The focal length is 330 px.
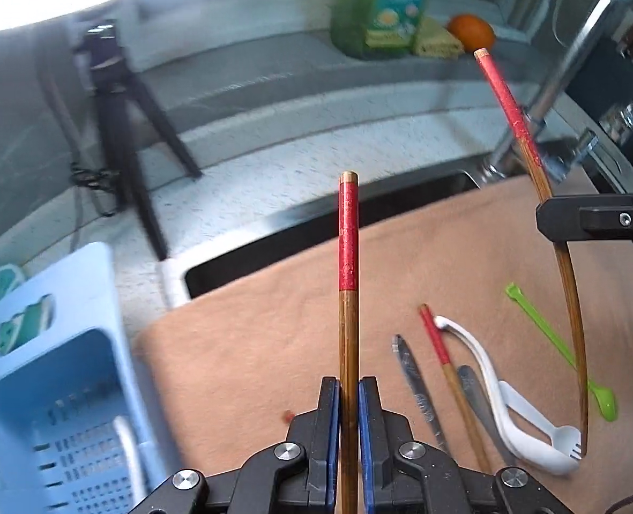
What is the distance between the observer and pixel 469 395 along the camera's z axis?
20.2 centimetres

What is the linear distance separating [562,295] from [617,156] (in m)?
0.449

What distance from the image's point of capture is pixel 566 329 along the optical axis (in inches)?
8.97

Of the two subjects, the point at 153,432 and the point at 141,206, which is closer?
the point at 153,432

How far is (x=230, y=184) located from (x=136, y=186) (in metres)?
0.120

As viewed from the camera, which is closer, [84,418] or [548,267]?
[84,418]

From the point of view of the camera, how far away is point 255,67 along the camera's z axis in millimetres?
314

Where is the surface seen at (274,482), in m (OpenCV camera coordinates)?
(-0.011, 0.051, 0.063)

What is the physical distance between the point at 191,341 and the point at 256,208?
15.4cm

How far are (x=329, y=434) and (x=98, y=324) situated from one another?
6.47 inches

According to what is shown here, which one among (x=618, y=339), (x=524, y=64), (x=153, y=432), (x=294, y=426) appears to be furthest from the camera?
(x=524, y=64)

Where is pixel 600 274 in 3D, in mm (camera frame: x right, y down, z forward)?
(308, 7, 262)

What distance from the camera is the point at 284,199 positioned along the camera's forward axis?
1.077ft

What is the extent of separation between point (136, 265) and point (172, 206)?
72mm

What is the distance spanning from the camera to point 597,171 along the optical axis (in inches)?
16.82

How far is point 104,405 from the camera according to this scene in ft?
0.682

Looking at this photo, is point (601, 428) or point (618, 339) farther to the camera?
point (618, 339)

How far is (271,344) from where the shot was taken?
8.45 inches

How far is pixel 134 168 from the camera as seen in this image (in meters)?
0.220

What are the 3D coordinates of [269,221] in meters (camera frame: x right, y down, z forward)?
(-0.044, -0.034, 0.311)

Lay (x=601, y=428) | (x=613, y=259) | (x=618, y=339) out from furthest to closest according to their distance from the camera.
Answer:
(x=613, y=259)
(x=618, y=339)
(x=601, y=428)

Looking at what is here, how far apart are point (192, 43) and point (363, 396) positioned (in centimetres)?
41.4

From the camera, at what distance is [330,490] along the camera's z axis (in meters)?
0.064
